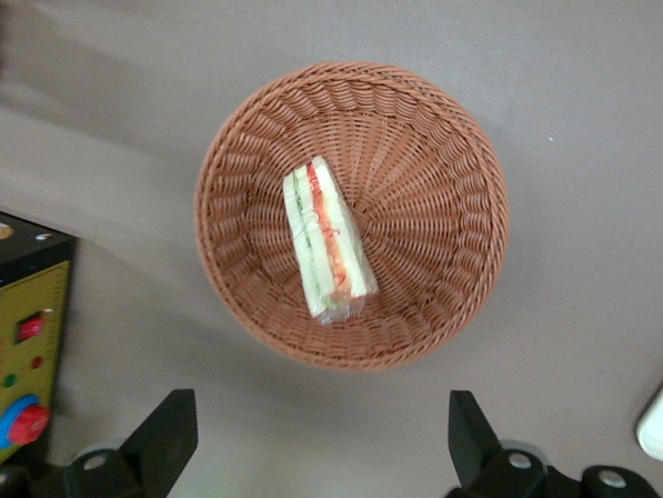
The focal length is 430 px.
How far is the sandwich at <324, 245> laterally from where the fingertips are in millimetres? 15 millimeters to the left
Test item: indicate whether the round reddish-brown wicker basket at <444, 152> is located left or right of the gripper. right
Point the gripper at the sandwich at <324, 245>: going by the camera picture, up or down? up
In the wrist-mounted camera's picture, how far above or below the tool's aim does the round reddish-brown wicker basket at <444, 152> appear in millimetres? 110 millimeters up
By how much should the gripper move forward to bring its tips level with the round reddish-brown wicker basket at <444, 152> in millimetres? 273 millimeters
